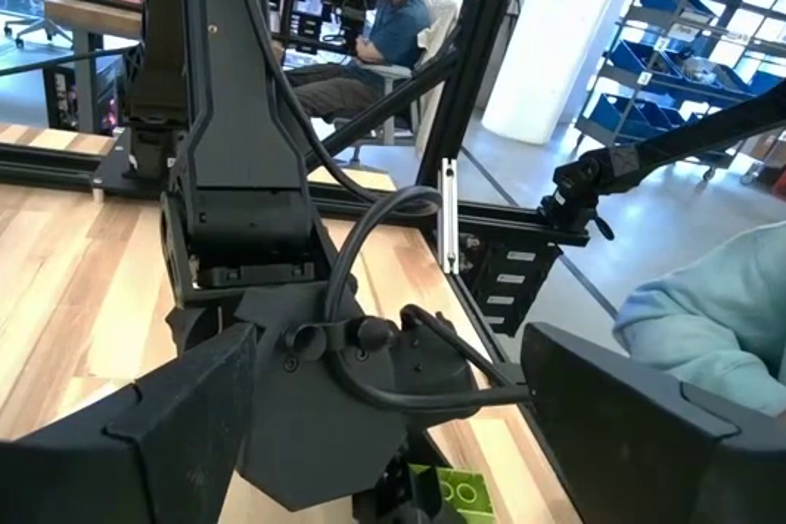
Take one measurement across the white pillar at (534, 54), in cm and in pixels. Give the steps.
Actual span ≈ 62.7 cm
Endpoints: (508, 43), (577, 73)
Span in the image = √((577 − 508)² + (73 − 43)²) = 75 px
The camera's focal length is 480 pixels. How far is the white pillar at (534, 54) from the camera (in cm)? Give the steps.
Distance from the camera = focal length × actual span ÷ span in the image = 480 × 62.7 ÷ 75 = 401.3 cm
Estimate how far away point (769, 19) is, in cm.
405.8
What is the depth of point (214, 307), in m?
0.20
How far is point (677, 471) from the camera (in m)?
0.06
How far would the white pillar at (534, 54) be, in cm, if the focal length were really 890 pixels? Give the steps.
Distance from the camera = focal length × actual span ÷ span in the image = 890 × 62.7 ÷ 75 = 744.0 cm
